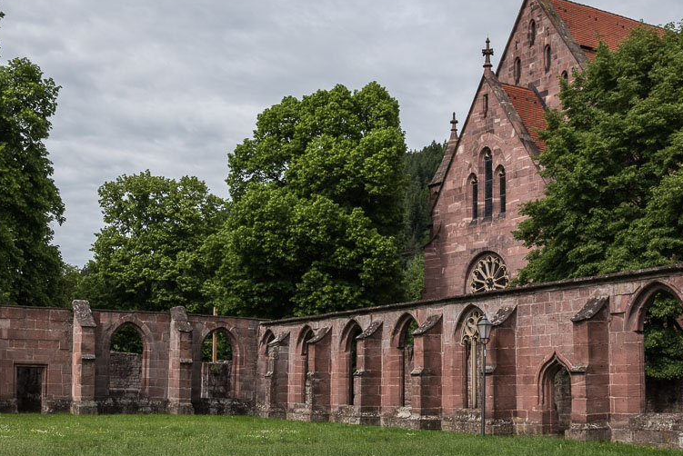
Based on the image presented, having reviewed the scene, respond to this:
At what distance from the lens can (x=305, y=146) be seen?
41774mm

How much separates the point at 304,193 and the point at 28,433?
67.7 ft

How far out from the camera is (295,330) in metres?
35.3

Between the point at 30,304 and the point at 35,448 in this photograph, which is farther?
the point at 30,304

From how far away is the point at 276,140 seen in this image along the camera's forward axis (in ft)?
139

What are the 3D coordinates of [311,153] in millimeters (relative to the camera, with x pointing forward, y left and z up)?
(39793, 1227, 2995)

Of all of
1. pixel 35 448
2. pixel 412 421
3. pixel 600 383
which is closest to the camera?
pixel 35 448

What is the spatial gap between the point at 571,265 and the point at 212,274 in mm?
26528

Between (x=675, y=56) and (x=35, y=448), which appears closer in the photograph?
(x=35, y=448)

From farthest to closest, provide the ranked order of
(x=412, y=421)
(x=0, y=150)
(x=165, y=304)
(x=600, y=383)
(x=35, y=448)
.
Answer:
1. (x=165, y=304)
2. (x=0, y=150)
3. (x=412, y=421)
4. (x=600, y=383)
5. (x=35, y=448)

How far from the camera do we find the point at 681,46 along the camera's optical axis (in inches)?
1109

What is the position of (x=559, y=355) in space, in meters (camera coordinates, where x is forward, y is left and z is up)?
(22.91, -4.98, -2.92)

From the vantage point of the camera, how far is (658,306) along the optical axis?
25373 millimetres

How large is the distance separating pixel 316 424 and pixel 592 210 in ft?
32.2

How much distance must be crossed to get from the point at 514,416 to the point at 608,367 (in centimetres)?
360

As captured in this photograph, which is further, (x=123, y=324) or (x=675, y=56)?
(x=123, y=324)

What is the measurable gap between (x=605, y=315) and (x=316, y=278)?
1816 centimetres

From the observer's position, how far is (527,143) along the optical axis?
37.3m

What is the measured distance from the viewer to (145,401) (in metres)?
34.9

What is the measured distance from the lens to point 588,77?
97.8 ft

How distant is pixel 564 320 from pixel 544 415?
7.80 feet

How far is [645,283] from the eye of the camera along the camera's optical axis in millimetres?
20882

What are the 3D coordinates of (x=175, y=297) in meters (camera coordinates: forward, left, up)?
(50.60, 8.58, -3.60)
